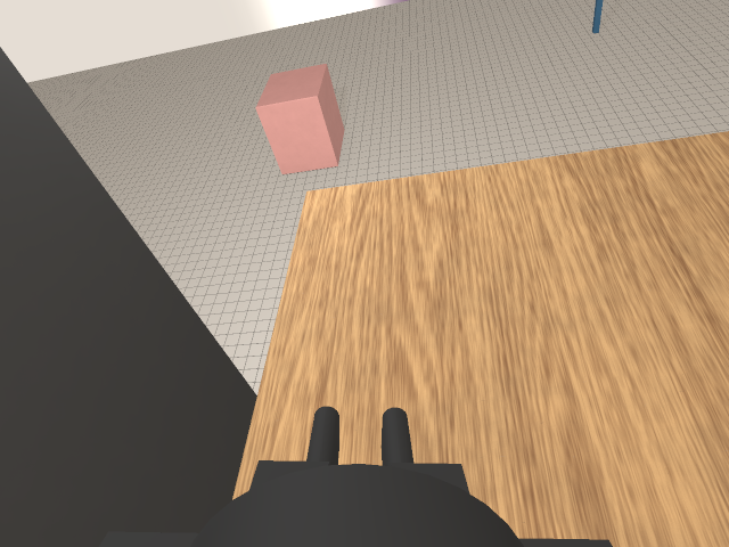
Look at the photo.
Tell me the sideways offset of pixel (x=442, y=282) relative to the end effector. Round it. Roughly 9 centimeters right for pixel (x=442, y=282).
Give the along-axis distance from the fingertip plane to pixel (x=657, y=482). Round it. About 16 centimeters.
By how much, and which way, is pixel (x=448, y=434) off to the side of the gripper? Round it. Something like 8 centimeters right.
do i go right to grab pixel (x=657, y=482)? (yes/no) yes
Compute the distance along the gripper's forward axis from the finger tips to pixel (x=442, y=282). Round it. 39 centimeters from the fingertips.
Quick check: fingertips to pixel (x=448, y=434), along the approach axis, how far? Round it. About 23 centimeters along the axis.
